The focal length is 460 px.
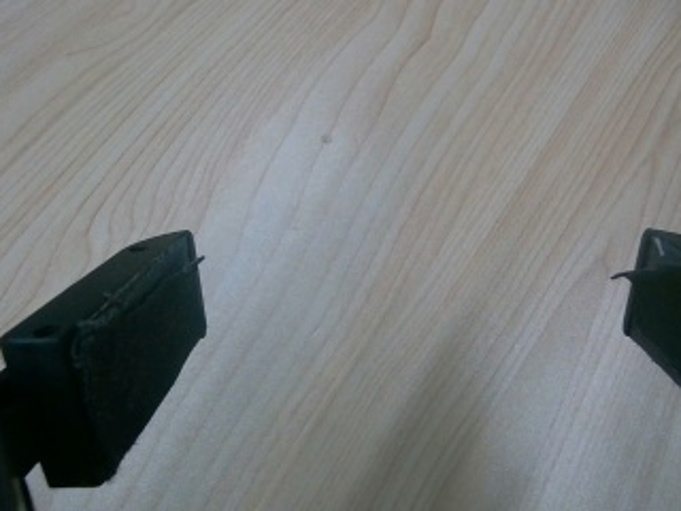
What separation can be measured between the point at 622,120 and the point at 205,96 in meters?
0.173

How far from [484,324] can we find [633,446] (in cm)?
5.6

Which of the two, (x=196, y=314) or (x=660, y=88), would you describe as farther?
(x=660, y=88)

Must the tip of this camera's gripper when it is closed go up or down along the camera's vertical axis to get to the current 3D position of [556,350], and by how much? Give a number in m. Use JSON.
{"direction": "down", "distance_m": 0.029}

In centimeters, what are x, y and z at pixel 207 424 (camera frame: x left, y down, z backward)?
(4.0, 5.1, -14.3)

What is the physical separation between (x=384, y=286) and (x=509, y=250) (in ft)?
0.154

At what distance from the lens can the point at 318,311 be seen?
155 millimetres

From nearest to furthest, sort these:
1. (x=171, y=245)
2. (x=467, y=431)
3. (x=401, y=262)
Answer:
(x=171, y=245), (x=467, y=431), (x=401, y=262)

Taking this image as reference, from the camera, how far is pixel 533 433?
0.135m

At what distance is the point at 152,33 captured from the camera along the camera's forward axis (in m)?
0.214

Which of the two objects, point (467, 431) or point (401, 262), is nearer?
point (467, 431)

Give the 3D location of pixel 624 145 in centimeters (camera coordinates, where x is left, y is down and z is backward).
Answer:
(-11.4, -4.4, -17.5)

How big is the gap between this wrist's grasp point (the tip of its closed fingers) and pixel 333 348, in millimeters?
53

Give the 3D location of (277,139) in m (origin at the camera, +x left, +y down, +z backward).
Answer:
(0.024, -0.046, -0.185)

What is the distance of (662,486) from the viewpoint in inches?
4.97

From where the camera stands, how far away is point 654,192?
165 millimetres

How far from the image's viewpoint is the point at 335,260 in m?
0.162

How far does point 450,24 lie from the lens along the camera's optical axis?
20.7 centimetres

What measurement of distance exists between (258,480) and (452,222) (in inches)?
4.12

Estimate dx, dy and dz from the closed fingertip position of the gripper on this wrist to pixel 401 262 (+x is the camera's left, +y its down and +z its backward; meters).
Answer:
(-0.002, 0.001, -0.050)

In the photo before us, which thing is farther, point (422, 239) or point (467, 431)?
point (422, 239)

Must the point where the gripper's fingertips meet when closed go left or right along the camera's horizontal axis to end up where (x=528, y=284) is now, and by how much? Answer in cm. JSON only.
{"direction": "right", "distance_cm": 4.5}

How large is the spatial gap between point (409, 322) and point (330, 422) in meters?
0.040

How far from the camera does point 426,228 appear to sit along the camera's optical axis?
0.542 feet

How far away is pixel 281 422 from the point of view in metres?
0.142

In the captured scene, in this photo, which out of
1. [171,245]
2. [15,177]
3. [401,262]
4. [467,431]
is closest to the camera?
[171,245]

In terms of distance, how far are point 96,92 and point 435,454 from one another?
7.59 inches
